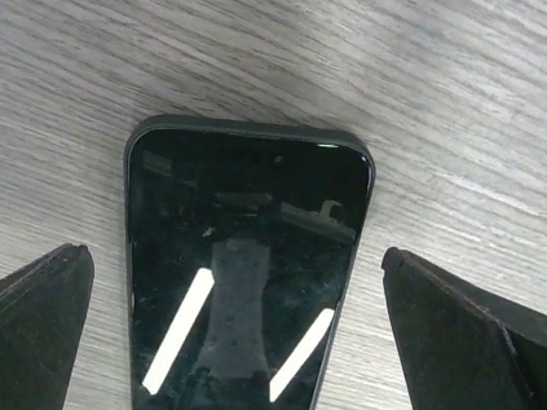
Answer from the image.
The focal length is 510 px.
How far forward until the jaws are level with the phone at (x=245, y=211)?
1.0cm
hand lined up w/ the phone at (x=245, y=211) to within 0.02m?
yes
